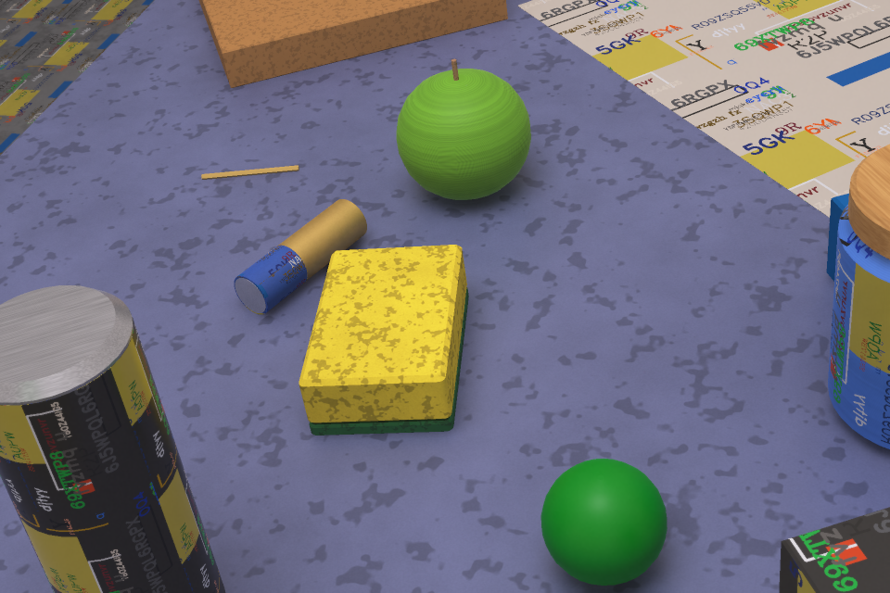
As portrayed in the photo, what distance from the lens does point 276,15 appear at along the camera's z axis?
2.646ft

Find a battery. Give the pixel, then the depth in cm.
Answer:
(299, 257), 61.4 cm

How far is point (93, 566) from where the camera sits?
0.42 m

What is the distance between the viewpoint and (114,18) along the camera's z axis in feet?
9.24

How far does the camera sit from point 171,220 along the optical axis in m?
0.69

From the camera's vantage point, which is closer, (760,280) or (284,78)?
(760,280)

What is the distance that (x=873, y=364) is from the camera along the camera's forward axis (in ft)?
1.55

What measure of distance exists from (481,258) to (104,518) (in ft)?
0.86

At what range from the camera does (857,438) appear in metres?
0.50

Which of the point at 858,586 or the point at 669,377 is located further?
the point at 669,377

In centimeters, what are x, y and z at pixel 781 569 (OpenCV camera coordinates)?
(9.0, 7.3, 36.0)

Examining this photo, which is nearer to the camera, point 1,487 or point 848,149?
point 1,487

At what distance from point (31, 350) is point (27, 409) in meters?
0.02

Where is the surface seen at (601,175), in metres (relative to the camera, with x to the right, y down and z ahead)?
(0.078, -0.060, 0.668)

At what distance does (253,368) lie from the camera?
58.2 centimetres

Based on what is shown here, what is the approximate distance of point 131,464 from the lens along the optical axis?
0.40m

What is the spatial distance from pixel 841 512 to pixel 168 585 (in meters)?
0.23

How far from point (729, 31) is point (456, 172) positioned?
9.02 inches
